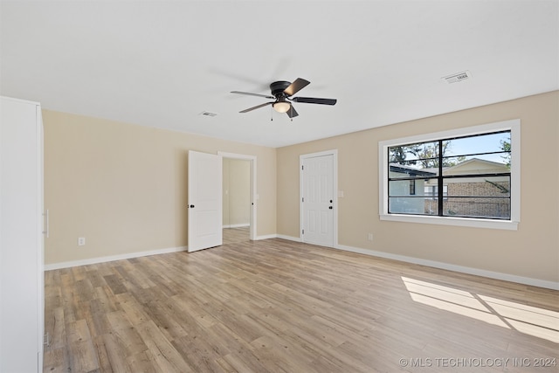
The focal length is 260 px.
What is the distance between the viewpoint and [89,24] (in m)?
1.97

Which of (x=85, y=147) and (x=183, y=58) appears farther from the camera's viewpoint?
(x=85, y=147)

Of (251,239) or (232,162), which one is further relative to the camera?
(232,162)

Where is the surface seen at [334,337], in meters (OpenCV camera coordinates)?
(0.47, 1.29, 2.20)

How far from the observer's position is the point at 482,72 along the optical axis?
8.95 feet

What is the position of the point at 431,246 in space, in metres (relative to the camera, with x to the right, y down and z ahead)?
(2.51, 0.99, 4.25)

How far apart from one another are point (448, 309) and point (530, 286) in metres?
1.62

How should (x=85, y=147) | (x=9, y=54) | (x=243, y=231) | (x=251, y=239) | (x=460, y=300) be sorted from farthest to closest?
(x=243, y=231), (x=251, y=239), (x=85, y=147), (x=460, y=300), (x=9, y=54)

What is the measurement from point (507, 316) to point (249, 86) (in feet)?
12.0

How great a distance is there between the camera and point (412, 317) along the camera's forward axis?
255 centimetres

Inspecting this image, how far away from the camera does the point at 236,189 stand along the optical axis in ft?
30.5

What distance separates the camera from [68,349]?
205 centimetres

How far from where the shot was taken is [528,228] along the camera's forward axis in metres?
3.41

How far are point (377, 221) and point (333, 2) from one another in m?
4.04

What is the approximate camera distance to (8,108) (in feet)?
4.92

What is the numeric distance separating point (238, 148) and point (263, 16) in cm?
459

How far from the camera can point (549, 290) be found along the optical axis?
3205mm

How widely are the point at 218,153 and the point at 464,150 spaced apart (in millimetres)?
4725

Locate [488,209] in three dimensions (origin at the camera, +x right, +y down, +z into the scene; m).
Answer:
(3.12, 0.34, 3.84)

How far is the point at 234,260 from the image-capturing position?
4.65 m

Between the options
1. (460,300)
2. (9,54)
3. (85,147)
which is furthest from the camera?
(85,147)

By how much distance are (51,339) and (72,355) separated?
1.28ft

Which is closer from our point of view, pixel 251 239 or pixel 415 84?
pixel 415 84
